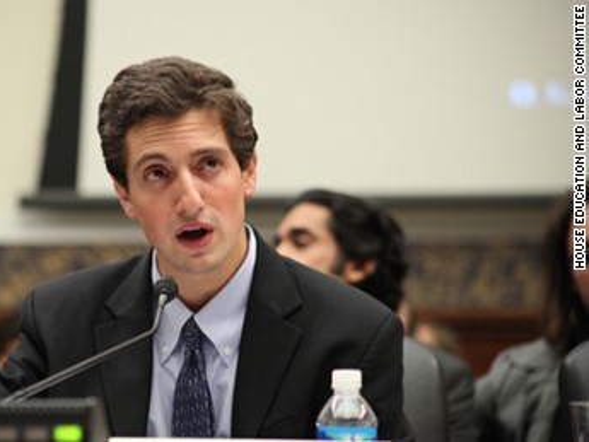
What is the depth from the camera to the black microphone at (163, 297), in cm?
363.0
